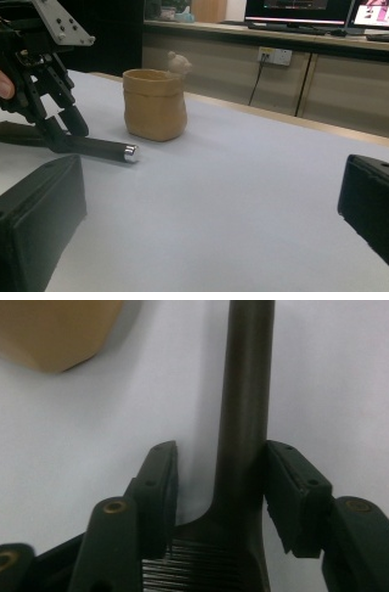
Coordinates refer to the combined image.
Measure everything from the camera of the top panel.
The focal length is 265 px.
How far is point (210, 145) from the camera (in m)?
0.339
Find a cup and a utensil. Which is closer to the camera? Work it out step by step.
Cup: pixel (153, 106), depth ≈ 31.8 cm
Utensil: pixel (100, 146), depth ≈ 28.8 cm
Compare the depths: 28.8 < 31.8
Closer: utensil
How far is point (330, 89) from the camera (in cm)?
134.7
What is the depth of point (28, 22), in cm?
24.7
